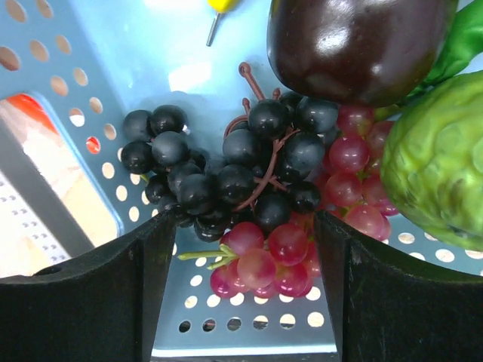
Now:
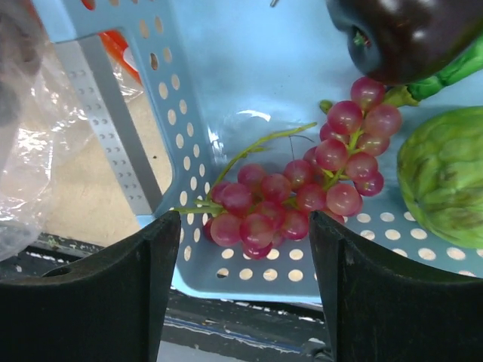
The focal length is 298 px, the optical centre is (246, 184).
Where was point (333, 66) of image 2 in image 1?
hidden
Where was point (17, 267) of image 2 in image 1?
hidden
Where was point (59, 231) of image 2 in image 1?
hidden
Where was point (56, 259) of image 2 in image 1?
hidden
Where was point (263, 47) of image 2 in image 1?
[206, 98]
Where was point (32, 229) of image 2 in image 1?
hidden
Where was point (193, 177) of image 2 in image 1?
hidden
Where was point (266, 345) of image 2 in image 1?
out of view
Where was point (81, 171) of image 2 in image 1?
hidden
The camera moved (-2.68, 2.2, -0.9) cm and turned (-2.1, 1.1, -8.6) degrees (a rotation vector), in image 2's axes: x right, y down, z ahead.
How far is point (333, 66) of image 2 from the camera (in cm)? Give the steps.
In image 1: hidden, so can't triangulate
Depth by eye ~ 16.6 cm
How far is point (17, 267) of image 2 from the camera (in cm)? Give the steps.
In image 1: hidden, so can't triangulate
Depth by eye ~ 34.0 cm
